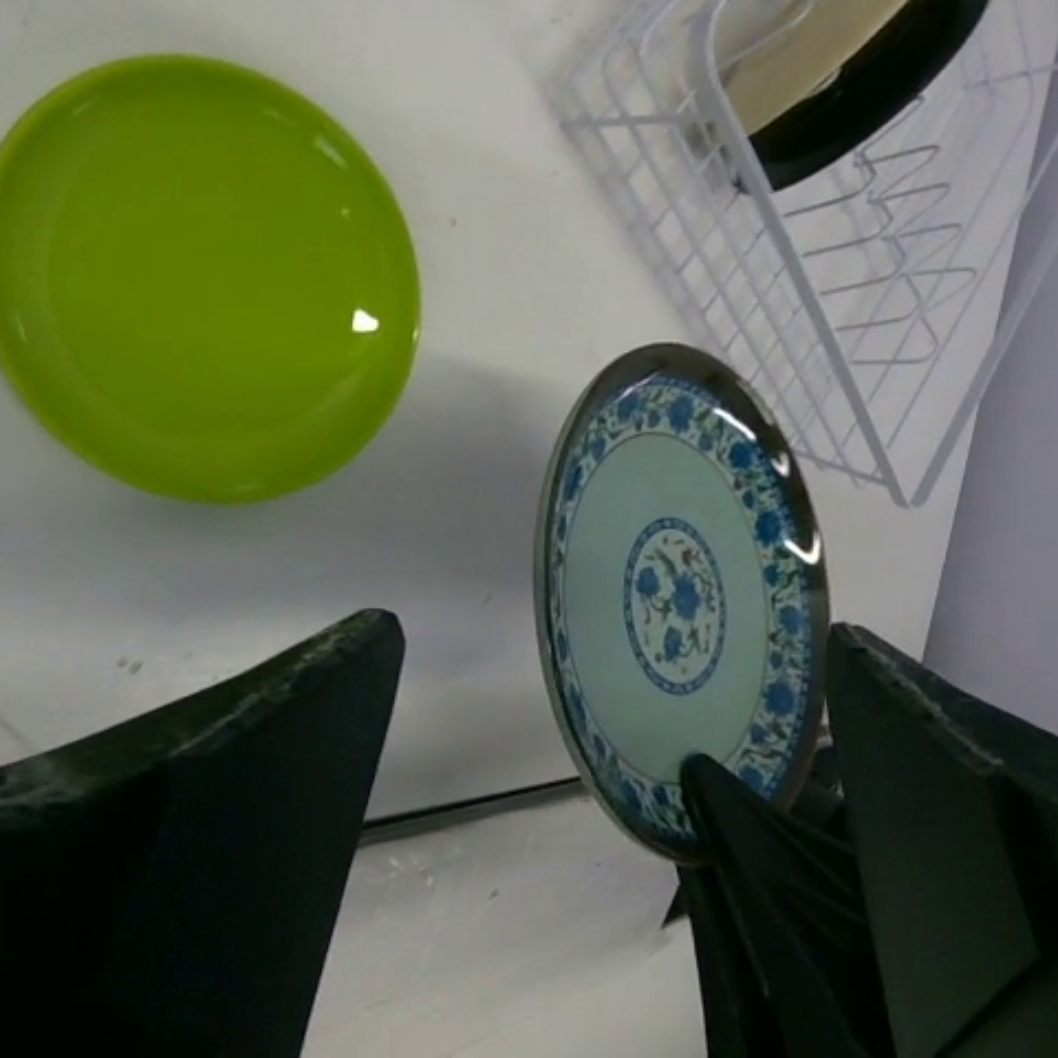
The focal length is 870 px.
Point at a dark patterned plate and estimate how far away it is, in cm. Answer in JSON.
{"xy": [677, 549], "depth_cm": 26.8}
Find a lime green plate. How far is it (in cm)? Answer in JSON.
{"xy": [197, 292], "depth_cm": 30.3}
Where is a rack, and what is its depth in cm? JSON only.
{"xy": [858, 292], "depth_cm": 62.5}
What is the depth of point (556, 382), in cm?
43.9
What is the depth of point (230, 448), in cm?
32.2
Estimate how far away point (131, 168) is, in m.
0.28
